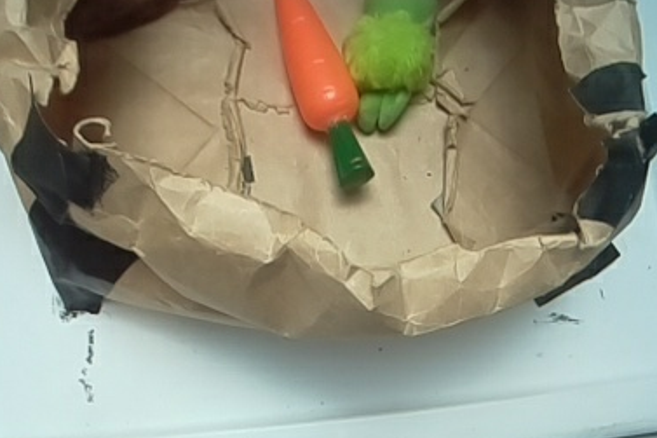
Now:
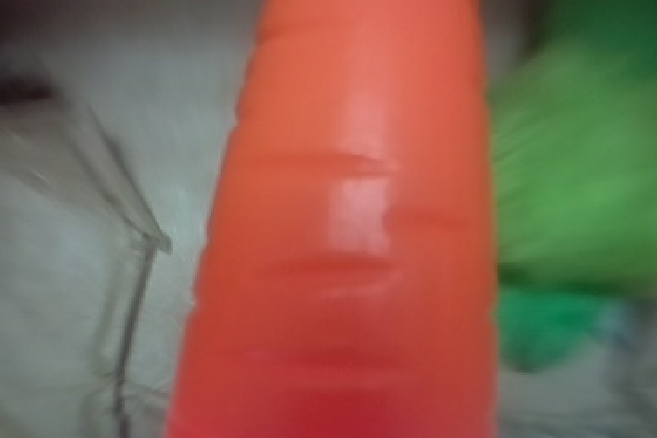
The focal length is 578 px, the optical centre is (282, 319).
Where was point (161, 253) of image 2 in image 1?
[246, 47]
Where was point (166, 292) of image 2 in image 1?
[249, 61]
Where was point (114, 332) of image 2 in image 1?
[231, 77]
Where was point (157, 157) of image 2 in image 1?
[242, 14]
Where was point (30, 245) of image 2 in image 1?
[197, 49]
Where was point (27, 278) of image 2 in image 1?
[196, 61]
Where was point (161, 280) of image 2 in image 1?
[247, 57]
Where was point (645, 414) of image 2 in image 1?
[438, 90]
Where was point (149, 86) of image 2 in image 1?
out of view
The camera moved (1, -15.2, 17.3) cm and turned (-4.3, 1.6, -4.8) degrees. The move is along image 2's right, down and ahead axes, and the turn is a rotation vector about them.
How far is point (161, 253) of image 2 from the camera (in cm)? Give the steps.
Match in image 1: (246, 47)
Lens distortion: small
Corrected for the turn = (246, 47) rotated by (4.3, -1.6, 4.8) degrees = (254, -11)
Shift in y = -11 - 253 = -264 px
Pixels from centre = -11 - 319 = -330 px
Depth = (focal length * move down - pixels from centre * move ahead) / shift = (578 * (-15.2) - (-330) * 17.3) / (-264) = (-8785.6 - (-5709)) / (-264) = -3076.6 / (-264) = 11.7 cm
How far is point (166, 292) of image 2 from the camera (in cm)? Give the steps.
Match in image 1: (249, 61)
Lens distortion: small
Corrected for the turn = (249, 61) rotated by (4.3, -1.6, 4.8) degrees = (256, 4)
Shift in y = 4 - 292 = -288 px
Pixels from centre = 4 - 319 = -315 px
Depth = (focal length * move down - pixels from centre * move ahead) / shift = (578 * (-15.2) - (-315) * 17.3) / (-288) = (-8785.6 - (-5449.5)) / (-288) = -3336.1 / (-288) = 11.6 cm
